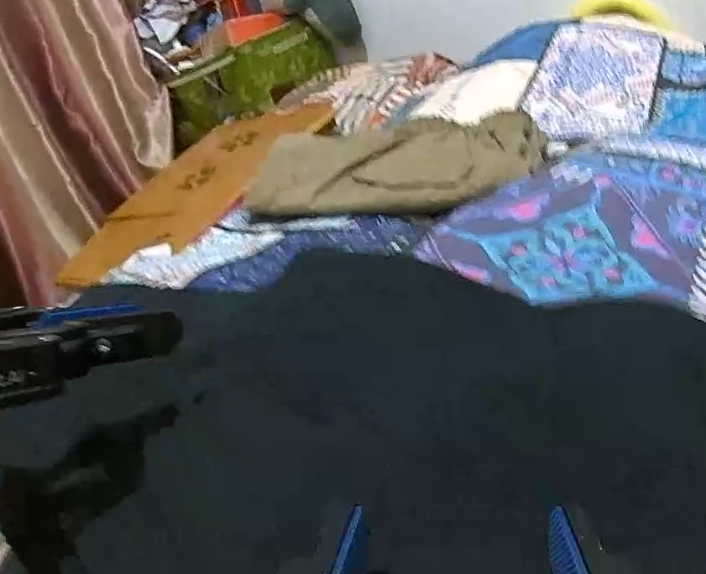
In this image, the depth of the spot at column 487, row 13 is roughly 150.5 centimetres.
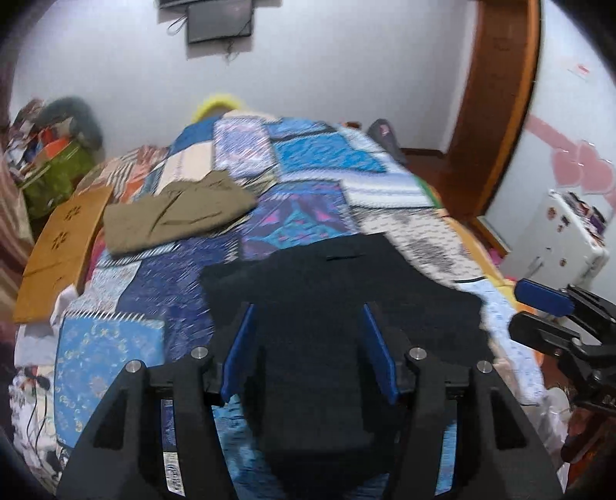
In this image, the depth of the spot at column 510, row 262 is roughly 82.6 centimetres.
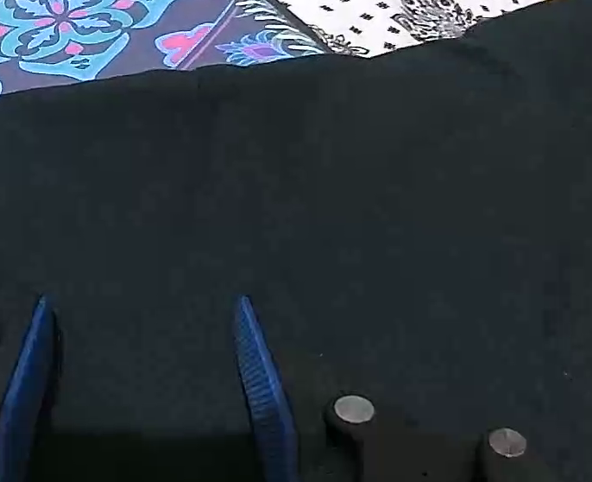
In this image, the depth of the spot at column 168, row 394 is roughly 11.8 centimetres.
